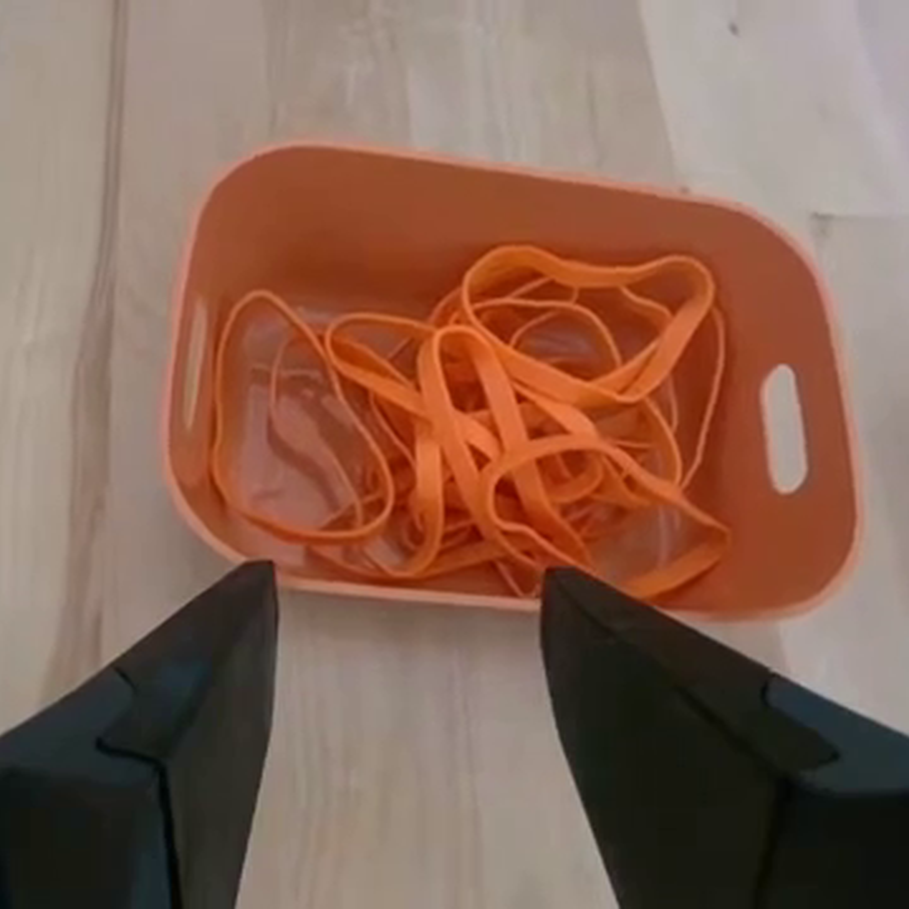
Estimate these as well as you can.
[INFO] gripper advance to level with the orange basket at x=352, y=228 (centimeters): 13
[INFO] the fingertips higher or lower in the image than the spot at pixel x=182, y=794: higher
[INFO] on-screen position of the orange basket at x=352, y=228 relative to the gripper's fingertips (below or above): above
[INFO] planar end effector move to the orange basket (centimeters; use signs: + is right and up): -1, 4
